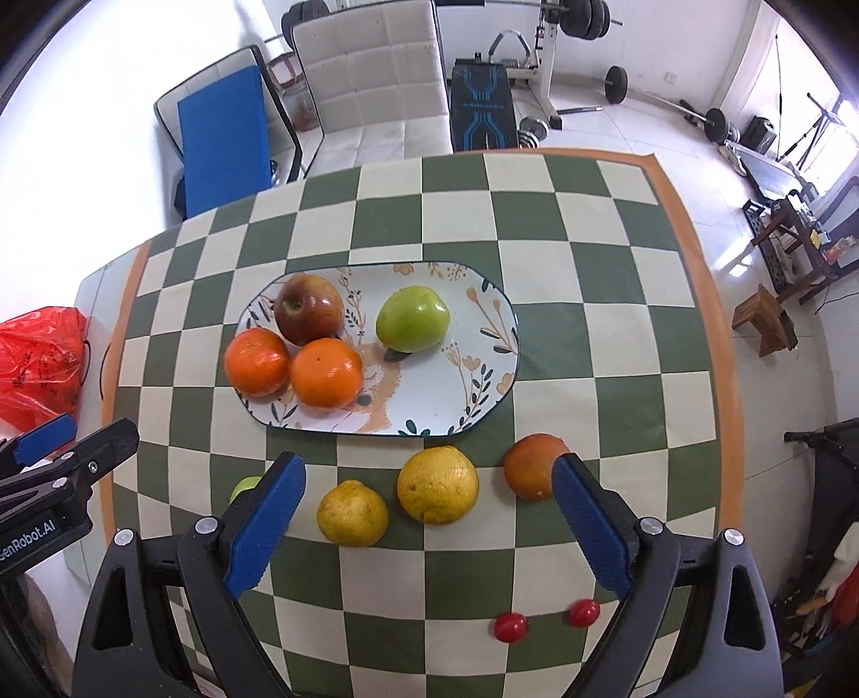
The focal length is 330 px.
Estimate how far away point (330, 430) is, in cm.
26.2
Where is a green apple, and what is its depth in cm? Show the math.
Pixel: (413, 321)
Endpoints: (378, 336), (444, 303)
Apparent size = sqrt((444 - 378)^2 + (336 - 303)^2) = 74 px
Physical size ≈ 5.9 cm
Distance from the camera = focal length * physical size / apparent size = 330 * 5.9 / 74 = 26.3 cm
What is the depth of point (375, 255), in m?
0.332
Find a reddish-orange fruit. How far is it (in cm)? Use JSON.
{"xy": [257, 360], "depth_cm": 25.7}
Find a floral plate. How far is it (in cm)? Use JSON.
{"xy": [436, 391], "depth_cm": 28.1}
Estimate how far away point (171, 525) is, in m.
0.280
